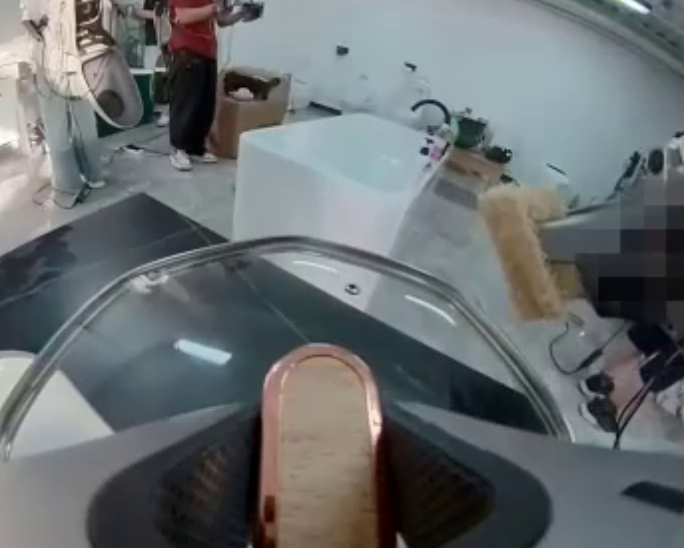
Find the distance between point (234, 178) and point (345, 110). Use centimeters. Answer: 300.8 centimeters
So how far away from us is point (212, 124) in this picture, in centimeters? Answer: 204.8 centimeters
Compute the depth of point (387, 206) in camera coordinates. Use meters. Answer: 0.971 meters
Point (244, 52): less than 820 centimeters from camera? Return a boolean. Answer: true
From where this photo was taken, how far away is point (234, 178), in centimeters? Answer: 195.4 centimeters
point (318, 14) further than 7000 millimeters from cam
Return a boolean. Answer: false
